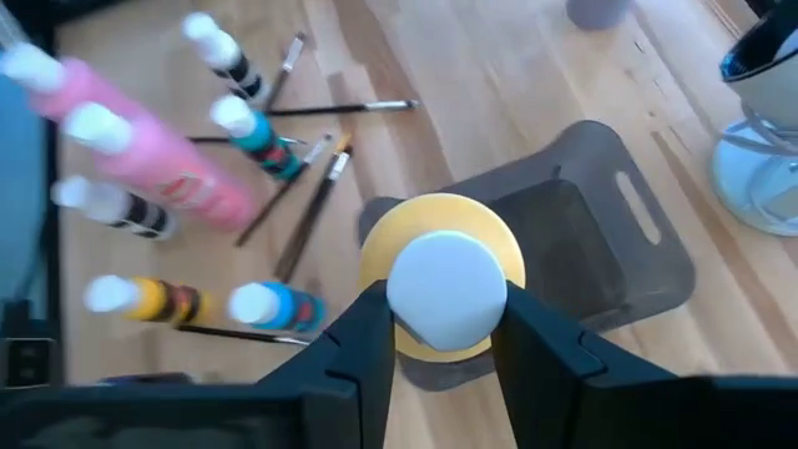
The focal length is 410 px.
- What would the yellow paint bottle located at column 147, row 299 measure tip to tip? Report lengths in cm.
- Around 10.0 cm
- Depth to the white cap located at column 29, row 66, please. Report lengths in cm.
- Around 27.5 cm
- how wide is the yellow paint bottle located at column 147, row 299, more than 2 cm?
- Yes
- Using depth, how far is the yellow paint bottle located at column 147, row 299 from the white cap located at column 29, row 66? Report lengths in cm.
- Around 17.9 cm
